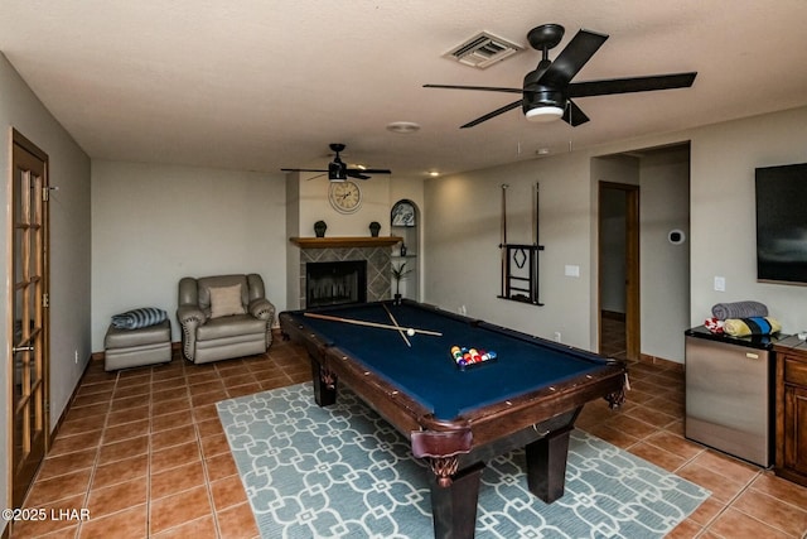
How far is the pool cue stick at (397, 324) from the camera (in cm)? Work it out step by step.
Edges: (382, 303), (411, 346)
Real span ≈ 44.1 cm
Span in the image = √((411 - 382)² + (346 - 303)²) = 52 px
Focal length ≈ 420 px
Distance from the camera = focal length × real span / span in the image = 420 × 44.1 / 52 = 356.2 cm
